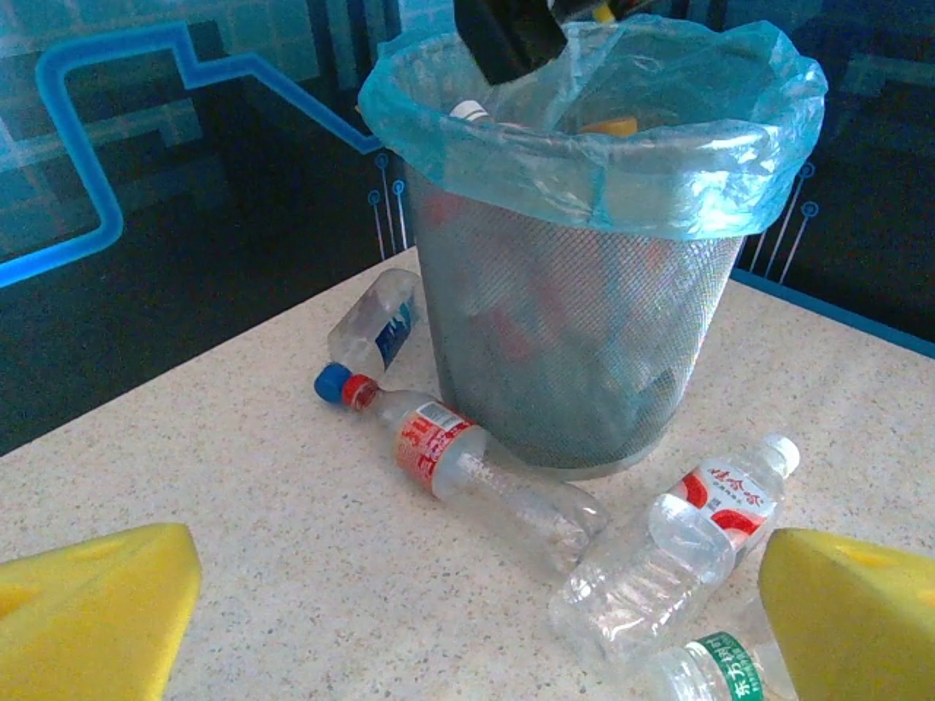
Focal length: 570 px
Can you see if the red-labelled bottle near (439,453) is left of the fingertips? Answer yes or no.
yes
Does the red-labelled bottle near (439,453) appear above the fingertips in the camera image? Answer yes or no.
yes
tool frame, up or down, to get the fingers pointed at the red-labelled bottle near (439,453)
down
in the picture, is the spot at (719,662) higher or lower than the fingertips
lower
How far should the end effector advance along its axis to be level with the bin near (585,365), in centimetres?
25.8 cm
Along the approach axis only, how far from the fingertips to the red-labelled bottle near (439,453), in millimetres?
267 mm
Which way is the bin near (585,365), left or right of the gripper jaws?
right
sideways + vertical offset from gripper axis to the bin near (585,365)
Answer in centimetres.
right 7.0 cm, down 10.4 cm
